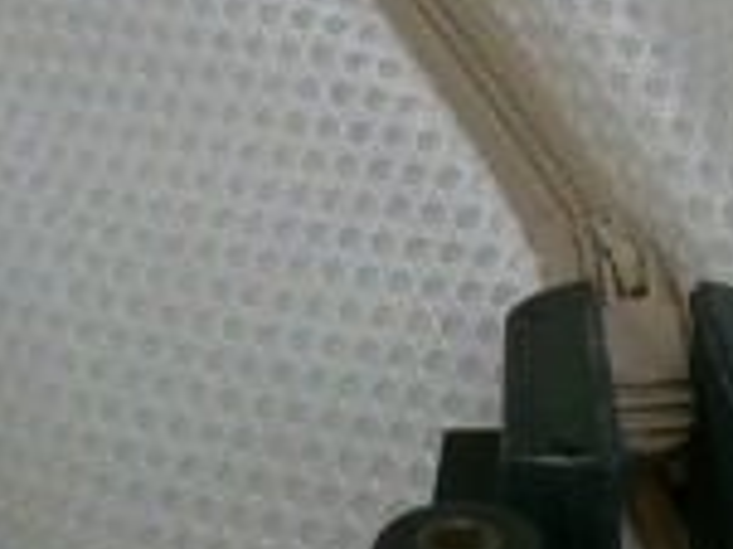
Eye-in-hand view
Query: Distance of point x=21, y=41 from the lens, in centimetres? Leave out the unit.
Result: 14.1
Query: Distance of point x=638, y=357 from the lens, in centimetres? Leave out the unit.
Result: 9.1
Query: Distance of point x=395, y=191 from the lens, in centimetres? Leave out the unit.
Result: 10.2
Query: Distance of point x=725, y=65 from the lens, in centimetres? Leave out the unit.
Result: 13.3
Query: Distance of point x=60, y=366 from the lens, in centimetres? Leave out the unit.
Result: 11.2
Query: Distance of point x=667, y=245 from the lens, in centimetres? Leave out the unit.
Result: 10.0
